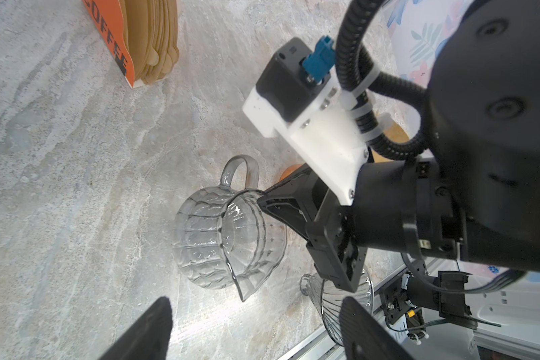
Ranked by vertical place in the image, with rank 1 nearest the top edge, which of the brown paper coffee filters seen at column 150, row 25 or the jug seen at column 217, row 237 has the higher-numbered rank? the jug
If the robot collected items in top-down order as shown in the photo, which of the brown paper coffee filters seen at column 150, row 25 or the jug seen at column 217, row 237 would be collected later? the jug
